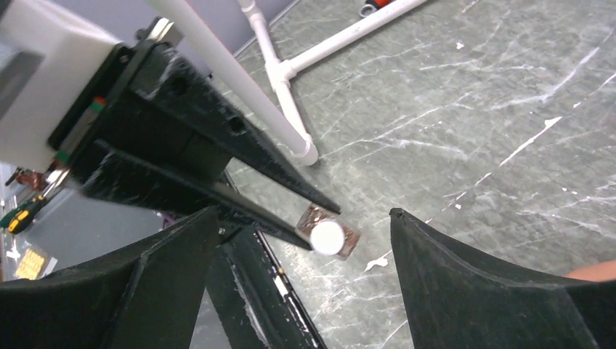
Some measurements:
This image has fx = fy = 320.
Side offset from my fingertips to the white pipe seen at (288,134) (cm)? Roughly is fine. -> 3 centimetres to the left
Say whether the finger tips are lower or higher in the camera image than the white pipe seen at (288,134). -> Lower
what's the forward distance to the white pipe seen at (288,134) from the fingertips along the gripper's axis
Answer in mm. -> Around 232 millimetres
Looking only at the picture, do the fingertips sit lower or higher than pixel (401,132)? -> Lower
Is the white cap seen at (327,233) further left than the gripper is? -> No
